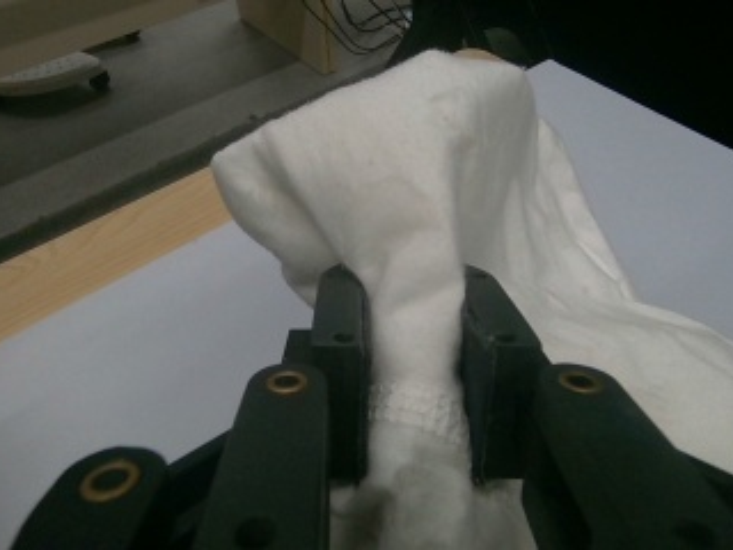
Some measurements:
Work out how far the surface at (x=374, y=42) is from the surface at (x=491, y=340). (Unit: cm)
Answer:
They're about 184.1 cm apart.
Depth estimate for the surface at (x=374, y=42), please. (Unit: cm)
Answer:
That's 172.5 cm.
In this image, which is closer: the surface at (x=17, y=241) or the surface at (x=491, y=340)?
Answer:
That would be the surface at (x=491, y=340).
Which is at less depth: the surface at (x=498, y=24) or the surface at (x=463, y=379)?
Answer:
I'd say the surface at (x=463, y=379).
